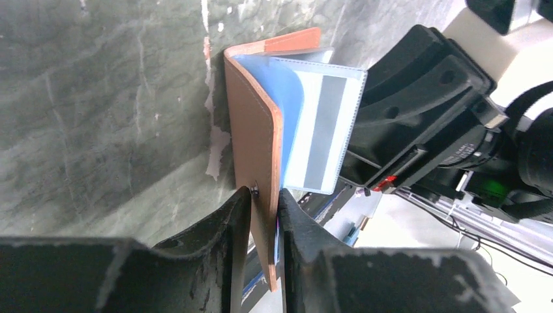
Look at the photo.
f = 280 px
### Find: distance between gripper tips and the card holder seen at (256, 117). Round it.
4 cm

